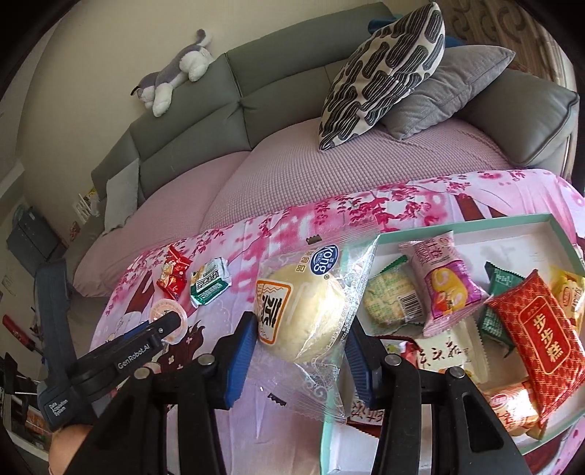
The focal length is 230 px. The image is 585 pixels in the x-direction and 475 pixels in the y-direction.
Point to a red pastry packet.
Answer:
(545, 344)

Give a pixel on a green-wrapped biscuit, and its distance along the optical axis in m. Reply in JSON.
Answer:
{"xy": [389, 300], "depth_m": 0.186}

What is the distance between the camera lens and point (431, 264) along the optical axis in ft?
0.561

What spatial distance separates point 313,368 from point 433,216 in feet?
0.821

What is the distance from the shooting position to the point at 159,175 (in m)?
0.998

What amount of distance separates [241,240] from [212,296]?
11.0cm

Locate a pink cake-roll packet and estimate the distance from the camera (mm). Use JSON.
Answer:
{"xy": [448, 289], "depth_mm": 148}

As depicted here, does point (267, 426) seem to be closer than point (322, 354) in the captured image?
No

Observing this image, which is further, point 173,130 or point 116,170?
point 116,170

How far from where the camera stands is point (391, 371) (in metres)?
0.067

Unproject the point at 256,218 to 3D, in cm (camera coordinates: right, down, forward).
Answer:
(-7.2, -7.1, 39.9)

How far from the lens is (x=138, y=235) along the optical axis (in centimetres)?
69.8

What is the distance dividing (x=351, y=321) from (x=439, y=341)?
0.106 metres

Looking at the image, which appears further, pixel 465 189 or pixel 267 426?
pixel 465 189

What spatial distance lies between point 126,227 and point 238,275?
96.2cm

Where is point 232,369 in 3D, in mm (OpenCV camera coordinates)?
(-23, 40, 72)

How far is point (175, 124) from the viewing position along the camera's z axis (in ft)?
2.901

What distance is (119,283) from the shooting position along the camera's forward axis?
457 millimetres

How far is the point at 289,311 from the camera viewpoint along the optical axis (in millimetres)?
95

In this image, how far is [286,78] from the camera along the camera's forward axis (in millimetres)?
706

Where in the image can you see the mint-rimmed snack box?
(505, 221)
